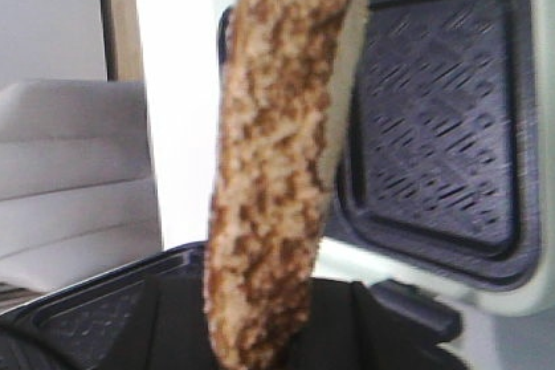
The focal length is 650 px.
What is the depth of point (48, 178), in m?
1.556
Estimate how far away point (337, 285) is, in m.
0.110
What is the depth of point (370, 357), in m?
0.090
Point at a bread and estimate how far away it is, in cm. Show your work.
Location: (288, 77)
Endpoints: (220, 135), (338, 152)
Size in pixels = sqrt((338 - 220)^2 + (152 - 135)^2) = 119 px
Actual size ≈ 1.6 cm
Distance from the camera = focal length * actual size / size in pixels = 650 * 1.6 / 119 = 8.7 cm
